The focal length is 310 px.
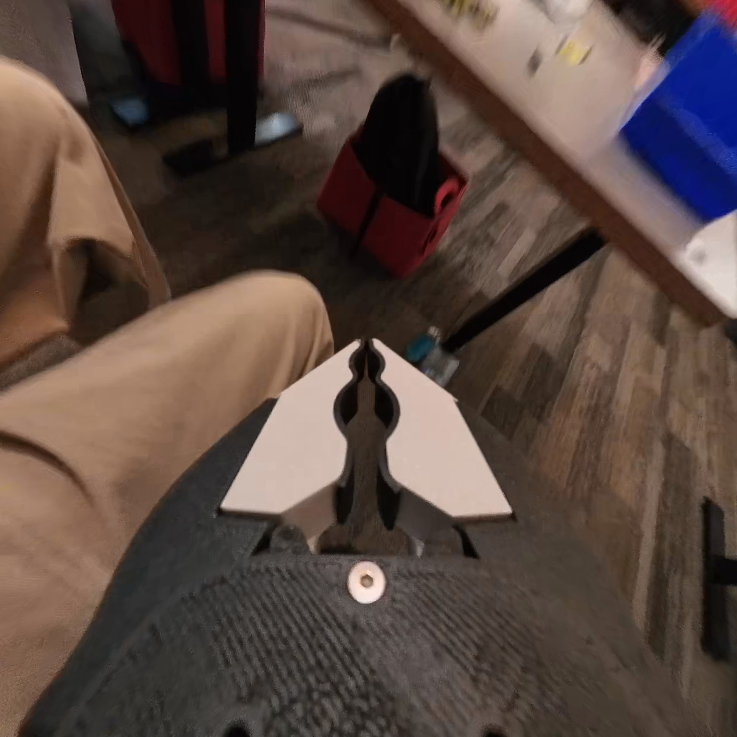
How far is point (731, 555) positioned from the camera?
4.100 ft

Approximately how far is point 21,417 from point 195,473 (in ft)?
0.47

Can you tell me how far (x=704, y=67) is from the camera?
510 millimetres

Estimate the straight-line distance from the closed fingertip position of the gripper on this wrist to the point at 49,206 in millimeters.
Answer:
246

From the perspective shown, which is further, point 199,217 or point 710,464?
point 710,464

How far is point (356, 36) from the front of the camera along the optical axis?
1.69 m

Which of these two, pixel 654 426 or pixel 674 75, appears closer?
pixel 674 75

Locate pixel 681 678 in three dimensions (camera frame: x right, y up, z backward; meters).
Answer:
(0.969, -0.960, -0.957)

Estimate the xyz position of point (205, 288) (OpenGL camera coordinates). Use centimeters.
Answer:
(-46.3, 22.8, -87.6)

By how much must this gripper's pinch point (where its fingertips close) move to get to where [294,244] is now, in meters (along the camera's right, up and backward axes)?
(-0.249, 0.404, -0.889)

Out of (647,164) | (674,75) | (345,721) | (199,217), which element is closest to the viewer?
(345,721)

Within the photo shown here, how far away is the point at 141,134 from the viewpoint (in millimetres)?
978

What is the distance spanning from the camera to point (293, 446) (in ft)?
0.26

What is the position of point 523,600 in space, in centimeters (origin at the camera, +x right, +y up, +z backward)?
(2.4, -3.6, -4.8)

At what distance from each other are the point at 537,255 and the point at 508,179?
521mm

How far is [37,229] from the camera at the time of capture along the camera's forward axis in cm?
21.0

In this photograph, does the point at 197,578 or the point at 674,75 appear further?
the point at 674,75

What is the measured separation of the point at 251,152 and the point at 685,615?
7.260 ft

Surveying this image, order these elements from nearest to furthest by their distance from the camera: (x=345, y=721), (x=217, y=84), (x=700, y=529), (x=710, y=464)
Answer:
(x=345, y=721) < (x=217, y=84) < (x=700, y=529) < (x=710, y=464)

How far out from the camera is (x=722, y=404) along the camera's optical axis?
65.81 inches

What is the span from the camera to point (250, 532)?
0.06 meters

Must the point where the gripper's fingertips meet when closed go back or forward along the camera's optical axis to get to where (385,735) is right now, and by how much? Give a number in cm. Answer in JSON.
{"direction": "back", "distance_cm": 11.6}

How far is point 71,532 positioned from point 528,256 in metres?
1.78

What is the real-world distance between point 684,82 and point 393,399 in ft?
2.78

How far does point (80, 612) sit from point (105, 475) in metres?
0.05

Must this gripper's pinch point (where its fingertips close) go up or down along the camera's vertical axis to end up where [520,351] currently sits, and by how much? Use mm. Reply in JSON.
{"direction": "up", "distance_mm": 53}

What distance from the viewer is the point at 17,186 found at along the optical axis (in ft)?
0.65
